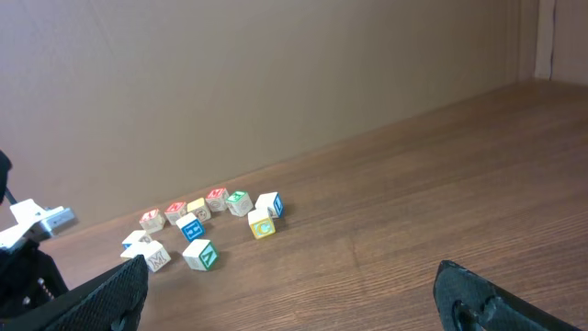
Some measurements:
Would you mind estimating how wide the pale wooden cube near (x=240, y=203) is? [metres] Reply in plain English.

To grasp the pale wooden cube near (x=240, y=203), the gripper must open about 0.039 metres.

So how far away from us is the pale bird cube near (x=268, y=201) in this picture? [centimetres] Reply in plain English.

The estimated depth of the pale bird cube near (x=268, y=201) from the camera is 45.2 centimetres.

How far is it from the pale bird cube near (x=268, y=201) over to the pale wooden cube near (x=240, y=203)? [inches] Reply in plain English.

The pale wooden cube near (x=240, y=203) lies at a distance from the pale bird cube near (x=268, y=201) of about 2.5 inches.

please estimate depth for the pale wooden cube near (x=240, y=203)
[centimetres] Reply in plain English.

The pale wooden cube near (x=240, y=203) is at a depth of 49.1 centimetres.

